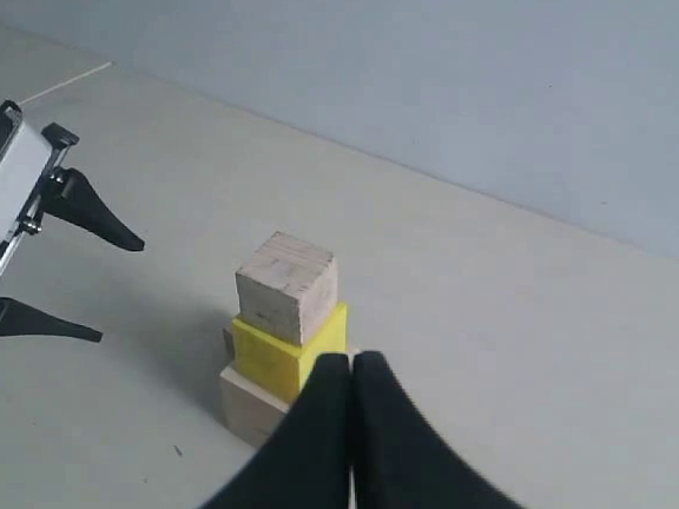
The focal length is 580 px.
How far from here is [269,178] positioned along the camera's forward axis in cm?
77.1

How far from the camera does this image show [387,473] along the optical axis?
0.08 metres

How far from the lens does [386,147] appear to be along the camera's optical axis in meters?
0.80

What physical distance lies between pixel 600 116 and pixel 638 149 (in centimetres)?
5.3

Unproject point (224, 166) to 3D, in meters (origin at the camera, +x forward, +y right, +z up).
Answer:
(0.786, -0.156, 0.119)

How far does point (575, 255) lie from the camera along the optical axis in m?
0.67

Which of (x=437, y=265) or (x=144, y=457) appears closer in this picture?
(x=144, y=457)

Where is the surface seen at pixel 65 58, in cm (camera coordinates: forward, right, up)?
(101.0, -47.5, 34.1)

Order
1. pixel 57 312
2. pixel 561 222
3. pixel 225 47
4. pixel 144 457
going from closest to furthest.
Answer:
pixel 144 457, pixel 57 312, pixel 561 222, pixel 225 47

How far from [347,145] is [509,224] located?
26.1cm

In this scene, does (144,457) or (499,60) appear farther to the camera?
(499,60)

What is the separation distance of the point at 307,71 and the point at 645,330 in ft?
1.71

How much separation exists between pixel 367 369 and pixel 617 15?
568 millimetres

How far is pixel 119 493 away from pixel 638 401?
0.45 m

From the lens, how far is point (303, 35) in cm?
75.8

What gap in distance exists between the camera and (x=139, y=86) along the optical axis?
0.95 metres

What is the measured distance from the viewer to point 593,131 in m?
0.63

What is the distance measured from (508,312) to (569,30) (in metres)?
0.29

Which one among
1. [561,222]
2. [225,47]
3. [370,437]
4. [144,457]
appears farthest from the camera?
[225,47]

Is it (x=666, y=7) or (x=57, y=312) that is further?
(x=57, y=312)

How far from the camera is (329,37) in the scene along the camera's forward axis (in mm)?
738

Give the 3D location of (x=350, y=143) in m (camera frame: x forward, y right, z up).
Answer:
(0.827, 0.016, 0.160)

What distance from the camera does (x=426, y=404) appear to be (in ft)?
1.72
